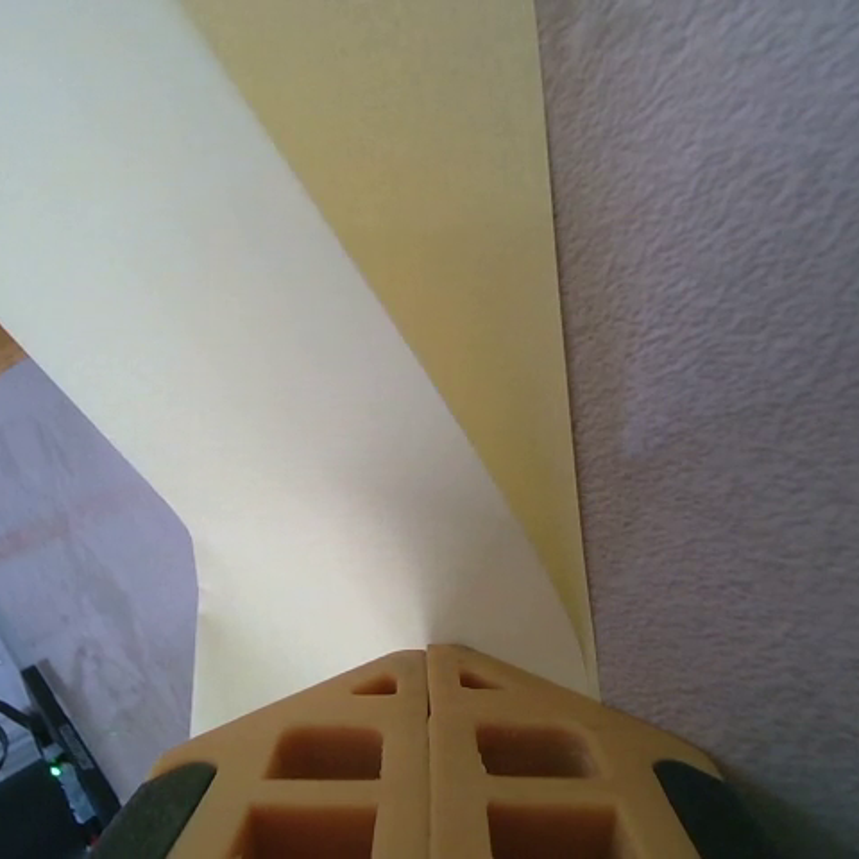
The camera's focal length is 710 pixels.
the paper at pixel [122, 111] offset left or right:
Left 4 centimeters.
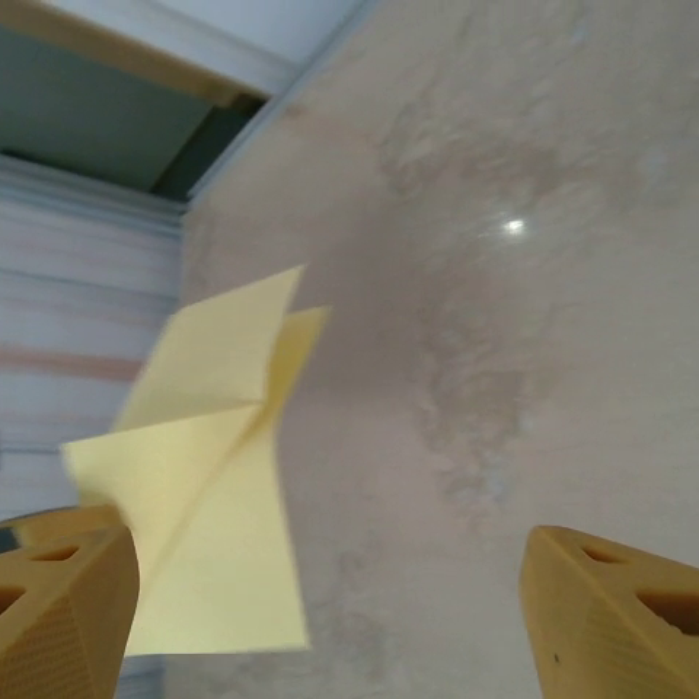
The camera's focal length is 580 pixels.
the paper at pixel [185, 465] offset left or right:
Left 6 centimeters.
